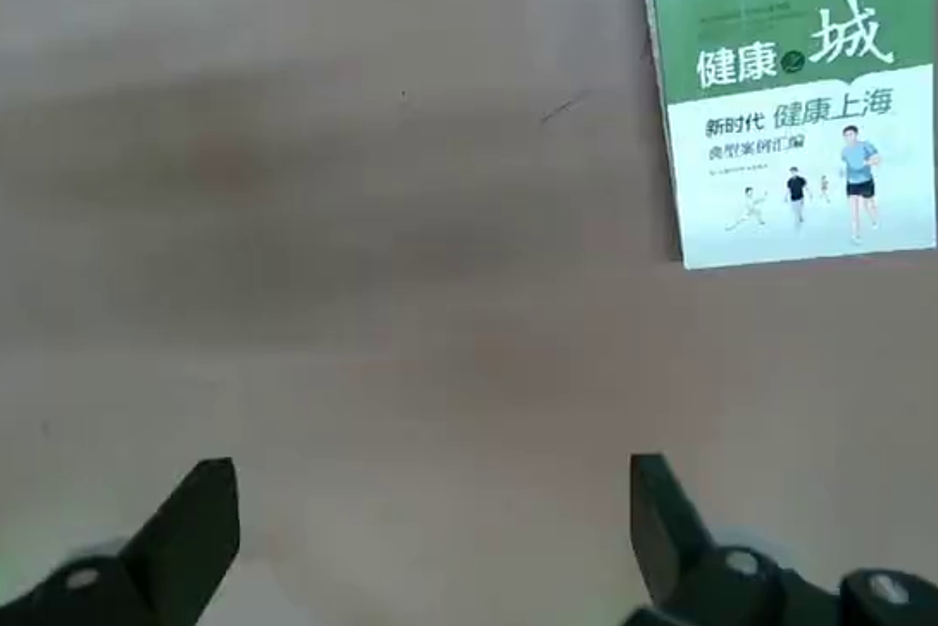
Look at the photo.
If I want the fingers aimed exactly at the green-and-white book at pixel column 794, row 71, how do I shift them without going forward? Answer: 22.5 cm right, 12.4 cm up
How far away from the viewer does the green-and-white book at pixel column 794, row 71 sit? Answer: ~45.5 cm
